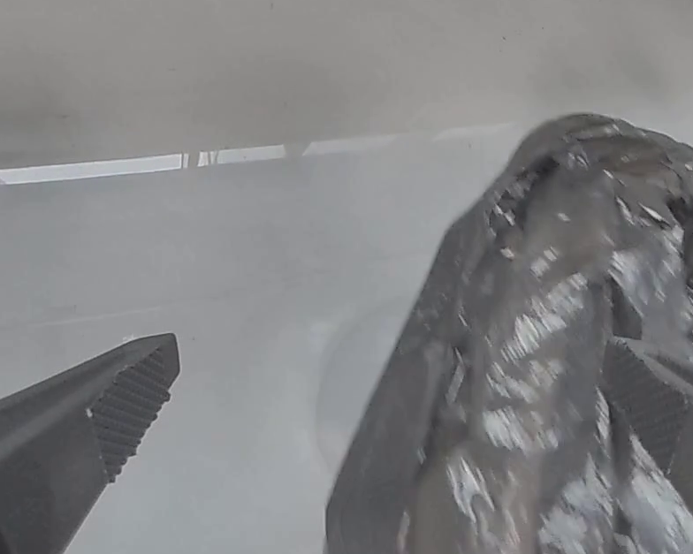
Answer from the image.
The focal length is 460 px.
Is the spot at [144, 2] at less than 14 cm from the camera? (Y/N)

N

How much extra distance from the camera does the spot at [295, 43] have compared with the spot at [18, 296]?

8.7 cm

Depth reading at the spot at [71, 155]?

29.6 cm

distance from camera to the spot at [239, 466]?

31.7 cm

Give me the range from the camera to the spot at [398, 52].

40.2 cm

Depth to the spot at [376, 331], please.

36.4 cm

